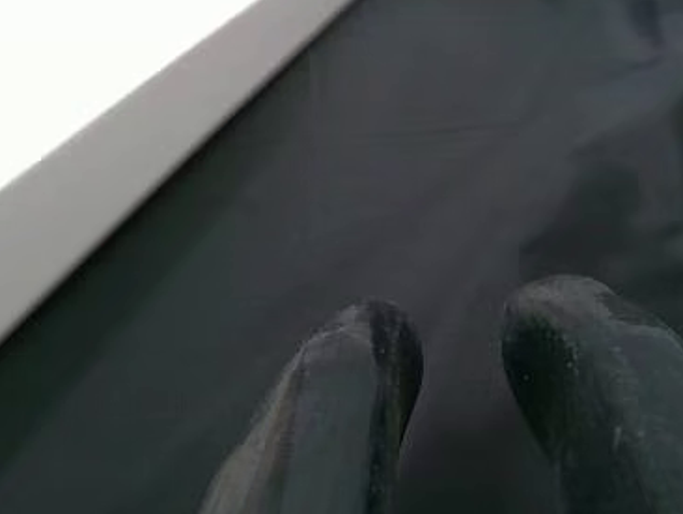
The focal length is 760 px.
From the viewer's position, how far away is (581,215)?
0.577 feet

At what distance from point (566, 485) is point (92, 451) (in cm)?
10.4

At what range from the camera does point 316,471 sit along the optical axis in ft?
0.21

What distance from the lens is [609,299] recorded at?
0.08 m

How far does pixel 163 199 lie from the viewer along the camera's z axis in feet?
0.75

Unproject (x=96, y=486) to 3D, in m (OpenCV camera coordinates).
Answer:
(-0.045, 0.042, 0.142)

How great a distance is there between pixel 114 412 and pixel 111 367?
1.5cm

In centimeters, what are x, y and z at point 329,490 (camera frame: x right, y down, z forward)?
(-0.1, 1.9, 6.2)

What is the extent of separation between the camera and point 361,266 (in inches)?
7.28

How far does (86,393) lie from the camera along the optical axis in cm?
16.6

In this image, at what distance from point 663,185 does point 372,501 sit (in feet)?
0.49

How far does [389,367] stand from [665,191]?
133 mm

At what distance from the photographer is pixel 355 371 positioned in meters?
0.07

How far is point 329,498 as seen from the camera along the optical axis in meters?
0.06

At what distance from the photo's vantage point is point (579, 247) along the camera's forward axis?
17.0 cm

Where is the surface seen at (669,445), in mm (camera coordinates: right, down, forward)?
(27, 16, 61)
